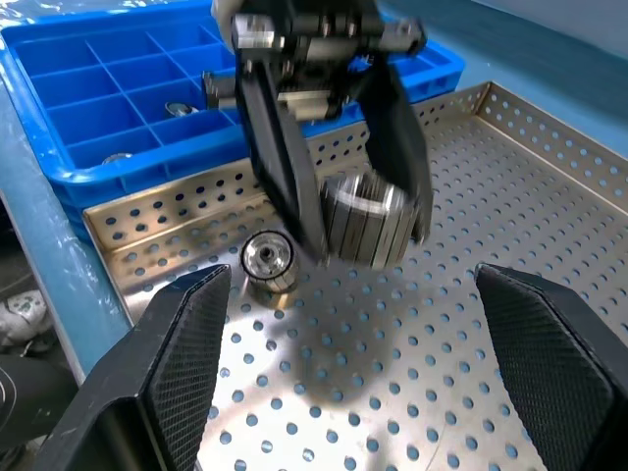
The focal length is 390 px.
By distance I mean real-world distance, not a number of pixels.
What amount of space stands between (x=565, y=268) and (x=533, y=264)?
0.025 metres

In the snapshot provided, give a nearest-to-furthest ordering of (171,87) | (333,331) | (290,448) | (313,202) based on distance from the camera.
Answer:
(313,202)
(290,448)
(333,331)
(171,87)

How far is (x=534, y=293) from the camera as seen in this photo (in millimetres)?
77

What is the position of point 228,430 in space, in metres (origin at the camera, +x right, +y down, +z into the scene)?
(-0.041, 0.098, 0.195)

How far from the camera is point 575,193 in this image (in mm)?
350

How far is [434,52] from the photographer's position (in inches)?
15.40

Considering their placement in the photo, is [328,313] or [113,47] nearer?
[328,313]

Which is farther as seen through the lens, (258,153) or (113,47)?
(113,47)

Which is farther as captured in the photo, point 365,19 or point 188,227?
point 188,227

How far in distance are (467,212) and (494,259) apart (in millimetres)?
48

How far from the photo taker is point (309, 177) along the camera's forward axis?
13.3 cm

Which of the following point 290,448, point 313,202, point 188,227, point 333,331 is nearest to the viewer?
point 313,202

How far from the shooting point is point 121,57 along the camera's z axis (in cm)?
38.2

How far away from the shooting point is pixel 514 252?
0.959 ft

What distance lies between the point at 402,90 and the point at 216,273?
0.402 ft

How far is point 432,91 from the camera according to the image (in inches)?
14.45

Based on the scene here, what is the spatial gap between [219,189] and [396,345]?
15.8 centimetres

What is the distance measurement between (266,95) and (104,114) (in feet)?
0.751

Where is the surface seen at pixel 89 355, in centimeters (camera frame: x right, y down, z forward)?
(-12.3, 6.7, 21.6)

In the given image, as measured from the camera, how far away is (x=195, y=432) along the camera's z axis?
0.074 metres

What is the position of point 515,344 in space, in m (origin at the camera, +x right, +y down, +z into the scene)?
(0.045, 0.024, 0.083)

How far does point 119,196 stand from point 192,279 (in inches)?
6.88

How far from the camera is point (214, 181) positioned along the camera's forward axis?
0.870 ft
